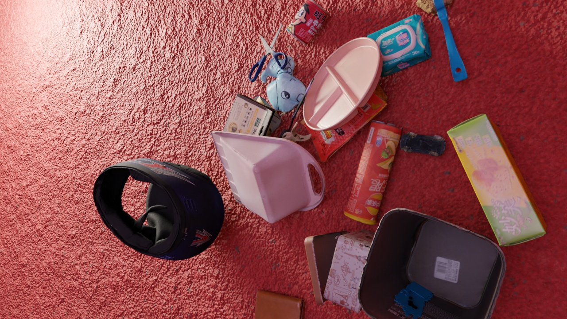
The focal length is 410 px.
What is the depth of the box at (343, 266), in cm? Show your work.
Endpoints: (357, 230), (357, 313)
True size ≈ 17.0 cm
Size in the image = 313 - 230 = 83 px
Depth = focal length * true size / size in the image = 410 * 17.0 / 83 = 84.0 cm
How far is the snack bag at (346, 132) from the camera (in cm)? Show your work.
Endpoints: (311, 138), (387, 98)
True size ≈ 19.6 cm
Size in the image = sqrt((387 - 311)^2 + (138 - 98)^2) = 86 px
Depth = focal length * true size / size in the image = 410 * 19.6 / 86 = 93.4 cm
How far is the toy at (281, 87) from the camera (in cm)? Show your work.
Endpoints: (270, 58), (293, 108)
True size ≈ 14.0 cm
Size in the image = sqrt((293 - 270)^2 + (108 - 58)^2) = 55 px
Depth = focal length * true size / size in the image = 410 * 14.0 / 55 = 104.4 cm
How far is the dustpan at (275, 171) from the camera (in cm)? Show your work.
Endpoints: (226, 177), (324, 177)
True size ≈ 23.7 cm
Size in the image = 324 - 226 = 98 px
Depth = focal length * true size / size in the image = 410 * 23.7 / 98 = 99.2 cm
